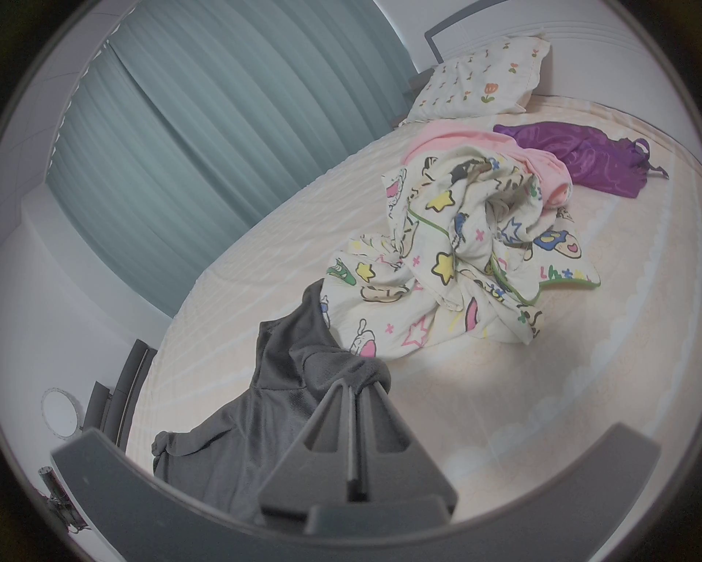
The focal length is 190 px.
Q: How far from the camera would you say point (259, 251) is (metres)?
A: 0.578 m
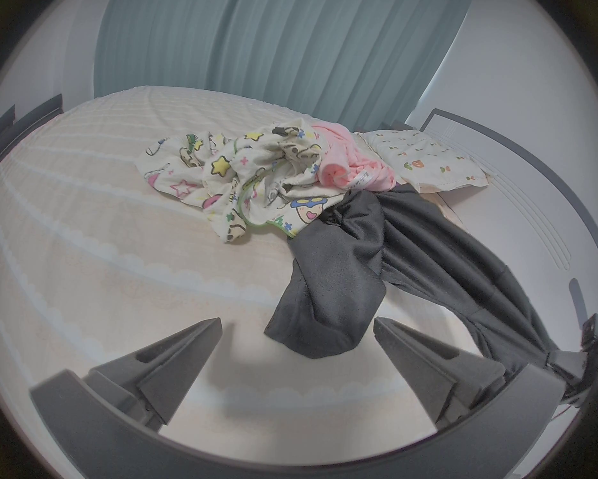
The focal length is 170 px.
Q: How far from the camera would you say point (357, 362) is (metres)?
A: 0.122 m
